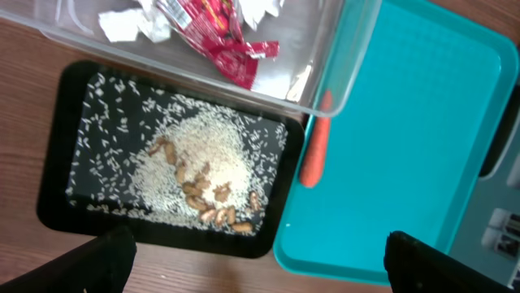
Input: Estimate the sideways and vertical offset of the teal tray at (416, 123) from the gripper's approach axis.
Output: 9.2 inches right, then 2.7 inches down
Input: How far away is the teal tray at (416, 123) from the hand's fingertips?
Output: 15.2 inches
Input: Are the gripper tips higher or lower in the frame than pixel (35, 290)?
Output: higher
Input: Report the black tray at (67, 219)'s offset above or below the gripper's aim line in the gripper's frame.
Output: 5.7 inches down
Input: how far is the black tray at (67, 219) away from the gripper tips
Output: 12.7 inches
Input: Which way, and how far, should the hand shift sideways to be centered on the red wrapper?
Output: 2.4 inches left
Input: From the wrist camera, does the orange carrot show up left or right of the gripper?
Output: right
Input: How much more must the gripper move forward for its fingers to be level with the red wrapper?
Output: 9.3 inches
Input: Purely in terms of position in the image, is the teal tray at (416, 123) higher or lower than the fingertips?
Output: higher
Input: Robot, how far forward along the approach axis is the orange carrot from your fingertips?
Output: 8.9 inches
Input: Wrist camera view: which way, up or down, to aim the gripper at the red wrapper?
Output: up
